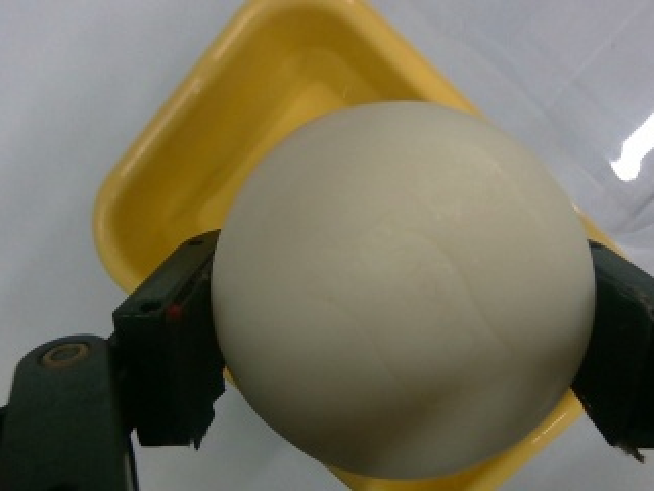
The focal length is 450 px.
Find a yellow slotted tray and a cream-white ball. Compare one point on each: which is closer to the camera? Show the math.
Yellow slotted tray: pixel (307, 58), depth ≈ 12.1 cm
Cream-white ball: pixel (403, 275), depth ≈ 6.8 cm
Compare the depths: 6.8 < 12.1
Closer: cream-white ball
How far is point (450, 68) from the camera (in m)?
0.13
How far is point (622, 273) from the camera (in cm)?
7.8
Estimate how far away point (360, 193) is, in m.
0.07
